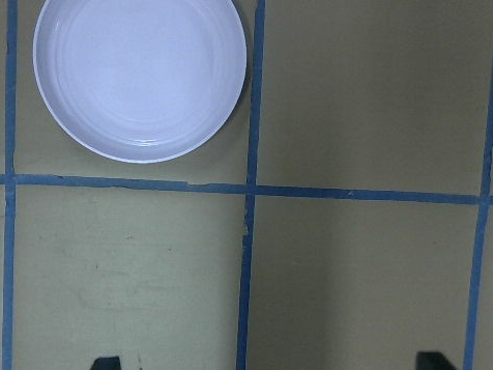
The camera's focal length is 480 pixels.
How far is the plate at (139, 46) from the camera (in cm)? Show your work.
Real size: about 20.1 cm
Edge pixels: (33, 54), (245, 54)
Size in the image = 245 - 33 = 212 px
Depth = focal length * real size / size in the image = 480 * 20.1 / 212 = 45.5 cm
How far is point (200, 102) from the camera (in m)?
0.475
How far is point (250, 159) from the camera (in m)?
0.490
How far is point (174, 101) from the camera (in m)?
0.475
